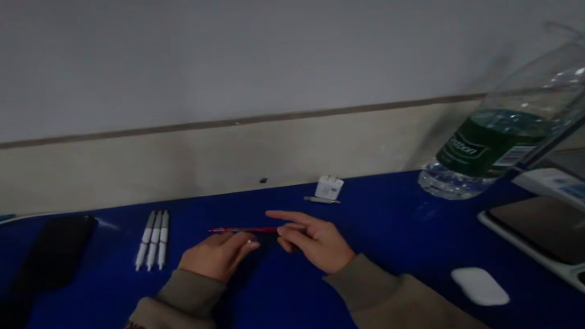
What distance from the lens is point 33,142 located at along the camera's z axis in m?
0.340

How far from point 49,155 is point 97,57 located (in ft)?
0.735

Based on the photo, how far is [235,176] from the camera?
0.473 m

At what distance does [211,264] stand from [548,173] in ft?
2.121

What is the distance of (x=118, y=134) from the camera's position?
0.360m

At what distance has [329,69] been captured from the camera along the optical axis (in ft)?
1.378

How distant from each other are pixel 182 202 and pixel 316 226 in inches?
11.77

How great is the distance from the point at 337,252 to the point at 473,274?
7.71 inches

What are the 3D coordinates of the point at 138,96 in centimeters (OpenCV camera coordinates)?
(-21.6, -12.6, 35.9)

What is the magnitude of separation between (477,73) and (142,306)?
23.89 inches

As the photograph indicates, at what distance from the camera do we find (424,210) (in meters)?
0.559

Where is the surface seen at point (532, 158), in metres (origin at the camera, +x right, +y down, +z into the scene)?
(0.495, -0.009, 0.654)

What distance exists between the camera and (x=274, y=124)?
42.3 centimetres

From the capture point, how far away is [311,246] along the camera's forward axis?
314 millimetres

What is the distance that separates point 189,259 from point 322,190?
0.920 feet

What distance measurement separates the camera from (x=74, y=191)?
415 millimetres

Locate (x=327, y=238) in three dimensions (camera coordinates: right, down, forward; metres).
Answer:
(0.044, 0.124, 0.328)

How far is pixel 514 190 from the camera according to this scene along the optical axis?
574 millimetres
